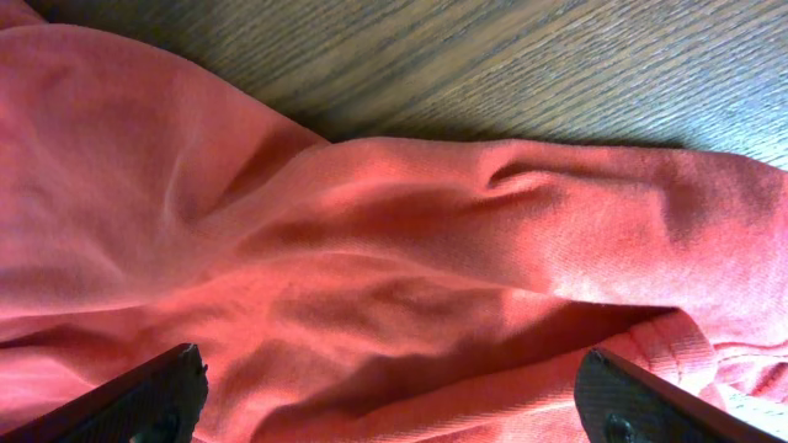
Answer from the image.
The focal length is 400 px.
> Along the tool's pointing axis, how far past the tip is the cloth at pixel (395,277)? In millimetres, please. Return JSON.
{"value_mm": 57}
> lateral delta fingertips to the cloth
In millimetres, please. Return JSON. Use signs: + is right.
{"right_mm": 2}
